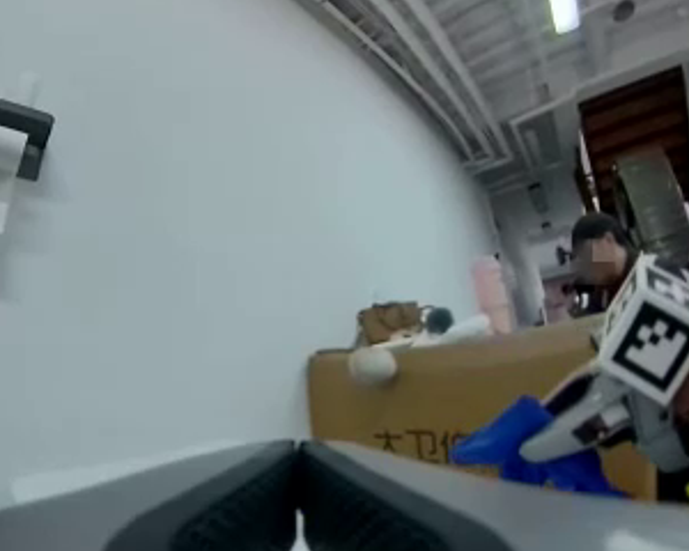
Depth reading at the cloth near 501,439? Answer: 31.8 cm.
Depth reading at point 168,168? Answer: 78.2 cm.
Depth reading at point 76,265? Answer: 55.6 cm.
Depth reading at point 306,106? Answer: 140.4 cm.
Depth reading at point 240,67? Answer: 110.6 cm.
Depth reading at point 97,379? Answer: 54.3 cm.
